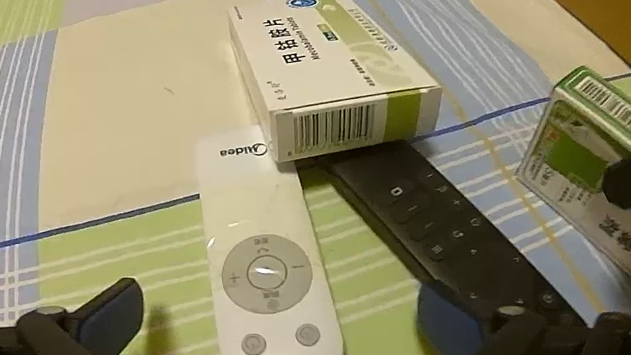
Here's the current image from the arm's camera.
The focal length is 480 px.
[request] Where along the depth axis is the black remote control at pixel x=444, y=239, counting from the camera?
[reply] approx. 17.2 centimetres
